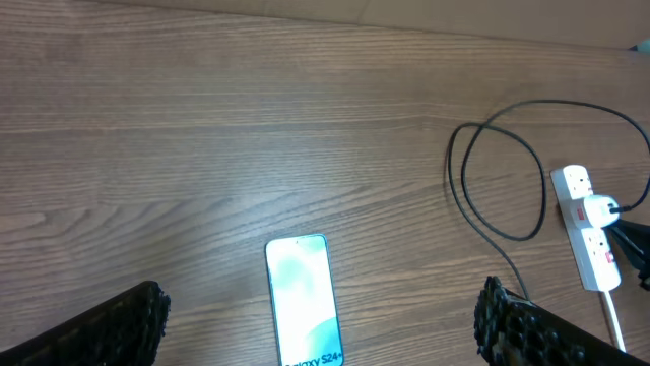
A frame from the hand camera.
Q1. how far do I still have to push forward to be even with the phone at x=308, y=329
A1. 20.2 centimeters

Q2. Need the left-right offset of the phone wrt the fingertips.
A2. left by 2.0 centimeters

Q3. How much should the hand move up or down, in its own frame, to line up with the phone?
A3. down by 25.3 centimeters

